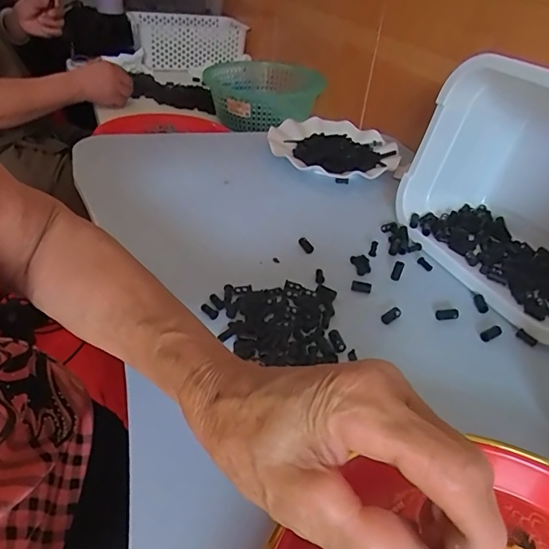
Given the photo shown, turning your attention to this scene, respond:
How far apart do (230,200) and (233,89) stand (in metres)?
0.410

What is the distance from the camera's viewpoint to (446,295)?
438 mm

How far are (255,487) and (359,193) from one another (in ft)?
1.590

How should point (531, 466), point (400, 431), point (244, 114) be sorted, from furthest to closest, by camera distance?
point (244, 114) > point (531, 466) > point (400, 431)

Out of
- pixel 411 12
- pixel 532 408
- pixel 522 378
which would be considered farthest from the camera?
pixel 411 12

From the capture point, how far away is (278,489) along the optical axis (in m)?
0.167

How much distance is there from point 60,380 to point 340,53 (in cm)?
88.0

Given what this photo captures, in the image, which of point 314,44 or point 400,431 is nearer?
point 400,431

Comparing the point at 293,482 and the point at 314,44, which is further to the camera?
the point at 314,44

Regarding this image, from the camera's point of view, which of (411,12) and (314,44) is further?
(314,44)

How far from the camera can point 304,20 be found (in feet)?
3.613

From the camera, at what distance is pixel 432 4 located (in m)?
0.639

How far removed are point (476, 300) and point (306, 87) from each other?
26.48 inches

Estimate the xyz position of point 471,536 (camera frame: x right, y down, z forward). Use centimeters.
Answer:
(6.1, 8.1, 14.6)

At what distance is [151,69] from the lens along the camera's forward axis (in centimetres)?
128.5

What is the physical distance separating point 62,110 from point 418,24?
0.712 meters

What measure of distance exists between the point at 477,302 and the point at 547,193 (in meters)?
0.216

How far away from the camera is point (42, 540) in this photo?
0.351m

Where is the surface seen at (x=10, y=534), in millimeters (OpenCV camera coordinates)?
(-178, 175, 317)

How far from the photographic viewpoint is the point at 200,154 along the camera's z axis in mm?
647

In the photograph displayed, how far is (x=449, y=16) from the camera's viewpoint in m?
0.608

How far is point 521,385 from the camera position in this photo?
36.0 cm

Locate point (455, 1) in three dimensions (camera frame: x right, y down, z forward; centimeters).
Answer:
(21.9, -33.0, 56.7)
